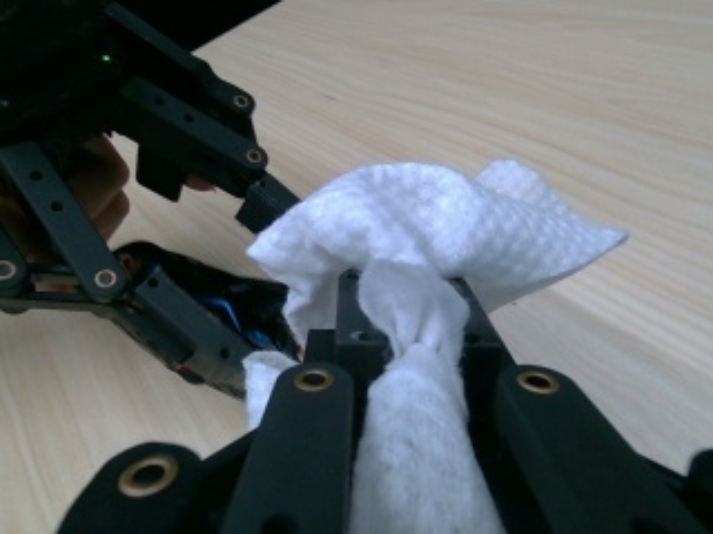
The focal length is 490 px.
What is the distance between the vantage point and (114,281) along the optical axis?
0.13 metres

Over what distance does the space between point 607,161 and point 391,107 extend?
141mm

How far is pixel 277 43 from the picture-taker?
0.45 m

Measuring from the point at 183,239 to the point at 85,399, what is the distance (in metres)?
0.10

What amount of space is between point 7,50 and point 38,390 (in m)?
0.17

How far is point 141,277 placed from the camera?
13.3cm

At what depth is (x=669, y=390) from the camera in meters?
0.16

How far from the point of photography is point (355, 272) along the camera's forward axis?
0.335 ft

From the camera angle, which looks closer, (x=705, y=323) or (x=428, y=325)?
(x=428, y=325)

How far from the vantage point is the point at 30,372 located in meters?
0.24

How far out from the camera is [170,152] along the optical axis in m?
0.16

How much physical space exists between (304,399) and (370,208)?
0.142 feet

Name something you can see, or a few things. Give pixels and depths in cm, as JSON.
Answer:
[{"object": "bunched white wipe", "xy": [435, 236], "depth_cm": 9.7}]

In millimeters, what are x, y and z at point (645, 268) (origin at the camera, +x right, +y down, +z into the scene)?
(116, 0, 195)

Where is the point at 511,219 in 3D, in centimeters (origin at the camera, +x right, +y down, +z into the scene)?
(3.2, -1.0, 10.0)

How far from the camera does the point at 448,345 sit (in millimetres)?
82

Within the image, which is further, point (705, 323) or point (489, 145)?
point (489, 145)

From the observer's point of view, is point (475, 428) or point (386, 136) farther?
point (386, 136)
